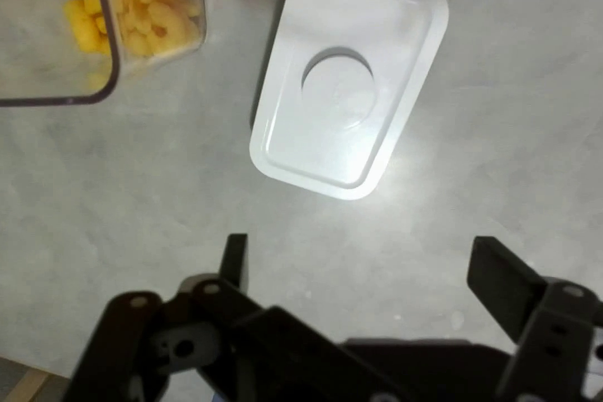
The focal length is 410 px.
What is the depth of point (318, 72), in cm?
32.2
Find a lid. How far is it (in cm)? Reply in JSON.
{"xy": [353, 53], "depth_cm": 31.2}
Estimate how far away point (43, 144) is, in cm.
38.6
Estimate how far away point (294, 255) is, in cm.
40.7
